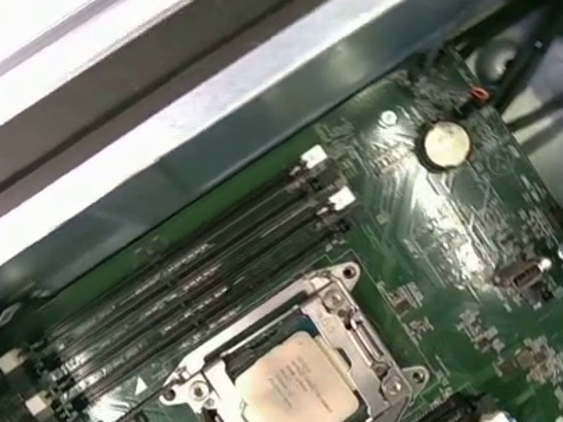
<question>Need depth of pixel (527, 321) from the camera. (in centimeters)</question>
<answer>24.8</answer>
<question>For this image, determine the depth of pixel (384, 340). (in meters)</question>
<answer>0.243</answer>
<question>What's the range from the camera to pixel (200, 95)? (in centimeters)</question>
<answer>9.1</answer>
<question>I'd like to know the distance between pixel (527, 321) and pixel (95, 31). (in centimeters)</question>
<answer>24.1</answer>
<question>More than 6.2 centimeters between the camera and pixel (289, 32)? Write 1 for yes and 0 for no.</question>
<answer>1</answer>
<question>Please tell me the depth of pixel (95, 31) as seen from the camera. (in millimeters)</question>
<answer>263</answer>
